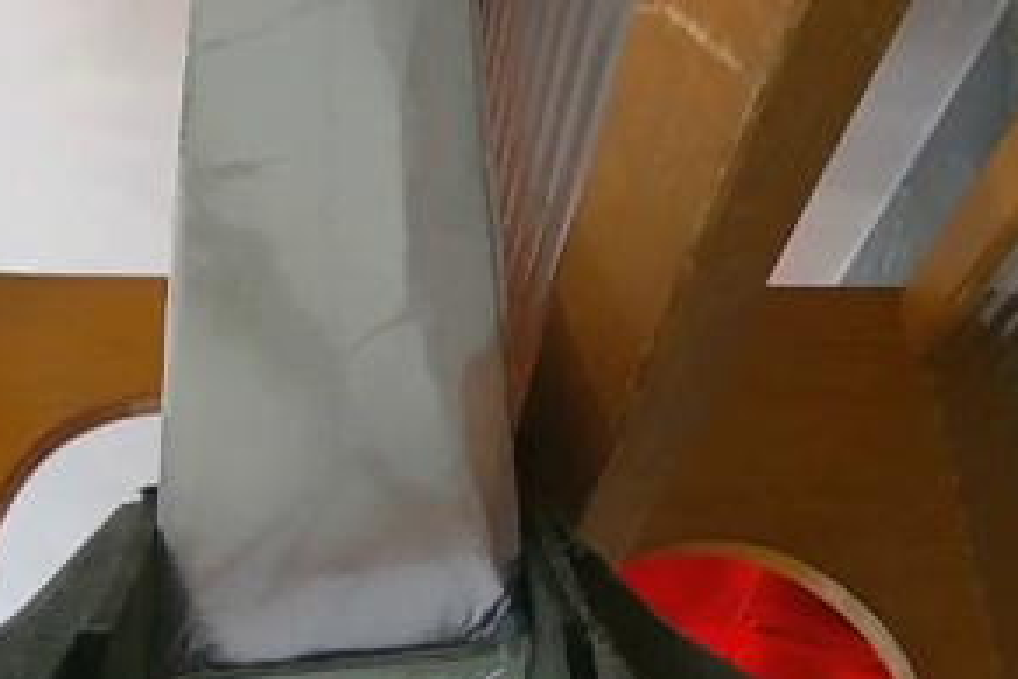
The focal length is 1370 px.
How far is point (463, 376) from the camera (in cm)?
13.9
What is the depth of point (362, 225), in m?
0.150
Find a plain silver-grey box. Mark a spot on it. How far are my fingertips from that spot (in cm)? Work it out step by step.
Where the fingertips would meet: at (350, 530), depth ~ 14.9 cm
Plain silver-grey box: at (337, 264), depth ~ 14.8 cm
Ahead = object depth - fingertip depth = 14.8 - 14.9 = -0.1 cm
Right of the fingertips ~ -0.1 cm
Down from the fingertips ~ -2.9 cm
Straight-line distance = sqrt(ahead**2 + right**2 + down**2) = sqrt((-0.1)**2 + (-0.1)**2 + (-2.9)**2) = 2.9 cm
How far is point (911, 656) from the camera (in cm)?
32.3
